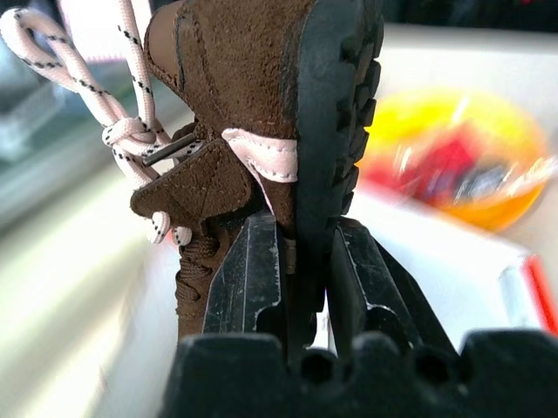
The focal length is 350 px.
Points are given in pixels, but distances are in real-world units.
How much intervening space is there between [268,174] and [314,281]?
33mm

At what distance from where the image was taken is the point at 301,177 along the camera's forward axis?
0.082m

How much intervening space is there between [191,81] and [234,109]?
15 millimetres

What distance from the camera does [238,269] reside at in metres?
0.072

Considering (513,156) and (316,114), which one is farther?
(513,156)

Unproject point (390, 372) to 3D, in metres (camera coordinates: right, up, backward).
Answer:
(0.018, -0.026, -0.053)

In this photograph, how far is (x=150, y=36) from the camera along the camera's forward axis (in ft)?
0.310

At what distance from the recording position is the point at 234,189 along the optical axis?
105 millimetres

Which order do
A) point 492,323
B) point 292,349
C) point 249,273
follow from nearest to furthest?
point 249,273
point 292,349
point 492,323

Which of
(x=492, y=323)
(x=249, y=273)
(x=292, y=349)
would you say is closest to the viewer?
(x=249, y=273)

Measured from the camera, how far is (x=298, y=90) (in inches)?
2.97

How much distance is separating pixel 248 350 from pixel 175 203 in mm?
74

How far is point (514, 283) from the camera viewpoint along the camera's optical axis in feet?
0.815

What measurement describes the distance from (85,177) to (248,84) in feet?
1.401

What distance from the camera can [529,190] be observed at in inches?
10.88

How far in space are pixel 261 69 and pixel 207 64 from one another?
1.6cm

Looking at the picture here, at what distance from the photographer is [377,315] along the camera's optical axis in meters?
0.063

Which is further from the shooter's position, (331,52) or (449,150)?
(449,150)

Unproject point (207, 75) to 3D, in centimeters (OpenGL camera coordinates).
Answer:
(-1.7, 3.2, -8.5)

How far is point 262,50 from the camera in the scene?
0.076m

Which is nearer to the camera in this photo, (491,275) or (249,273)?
(249,273)

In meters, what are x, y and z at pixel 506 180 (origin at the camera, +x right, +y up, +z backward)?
(0.187, 0.021, -0.279)

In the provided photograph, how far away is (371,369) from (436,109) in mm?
358
